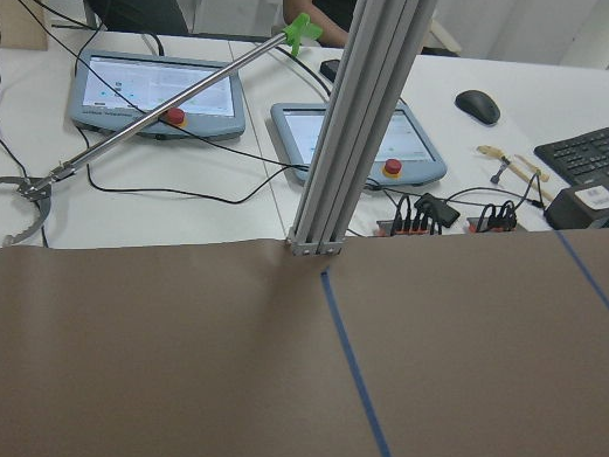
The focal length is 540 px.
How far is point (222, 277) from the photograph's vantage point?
642 mm

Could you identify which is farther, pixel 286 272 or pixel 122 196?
pixel 122 196

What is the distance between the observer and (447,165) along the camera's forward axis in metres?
1.082

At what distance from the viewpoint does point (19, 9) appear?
0.985m

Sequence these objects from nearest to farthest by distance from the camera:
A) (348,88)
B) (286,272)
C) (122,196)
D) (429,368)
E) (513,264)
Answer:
(348,88)
(429,368)
(286,272)
(513,264)
(122,196)

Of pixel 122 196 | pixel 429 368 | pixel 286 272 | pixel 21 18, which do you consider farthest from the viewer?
pixel 21 18

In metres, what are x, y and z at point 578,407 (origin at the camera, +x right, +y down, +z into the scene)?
(0.315, 0.206, 0.627)

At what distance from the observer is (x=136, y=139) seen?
936mm

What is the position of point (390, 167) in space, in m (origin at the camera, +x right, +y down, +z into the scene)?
(0.151, -0.106, 0.954)

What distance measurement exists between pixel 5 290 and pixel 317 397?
1.143 ft

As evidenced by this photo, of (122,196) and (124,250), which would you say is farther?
(122,196)

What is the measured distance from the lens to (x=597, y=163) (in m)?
1.173

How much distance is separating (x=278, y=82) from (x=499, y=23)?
5.709ft

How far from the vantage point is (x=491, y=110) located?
1223 mm

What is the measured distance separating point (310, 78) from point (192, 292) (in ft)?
2.359

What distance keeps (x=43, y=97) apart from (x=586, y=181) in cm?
105.1

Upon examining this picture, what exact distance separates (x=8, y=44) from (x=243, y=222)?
1.965 ft

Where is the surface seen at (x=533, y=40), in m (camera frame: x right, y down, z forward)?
(0.981, -0.806, 2.367)

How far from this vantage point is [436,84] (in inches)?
51.20

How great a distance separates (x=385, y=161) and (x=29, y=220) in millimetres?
593

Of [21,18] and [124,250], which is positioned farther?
[21,18]

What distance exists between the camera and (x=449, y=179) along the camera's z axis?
1.052m

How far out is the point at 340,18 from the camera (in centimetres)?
162.5
